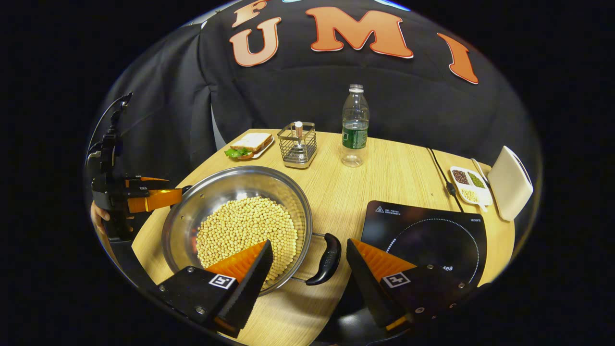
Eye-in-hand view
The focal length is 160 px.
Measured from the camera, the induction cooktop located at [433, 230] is 0.178 m away.
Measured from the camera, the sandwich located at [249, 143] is 0.479 m away.
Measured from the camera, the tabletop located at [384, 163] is 0.397 m away.
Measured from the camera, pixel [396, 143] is 0.472 m away.
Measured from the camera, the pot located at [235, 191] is 0.299 m away.
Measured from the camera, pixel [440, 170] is 0.330 m away.
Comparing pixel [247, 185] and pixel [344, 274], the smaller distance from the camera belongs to pixel [344, 274].
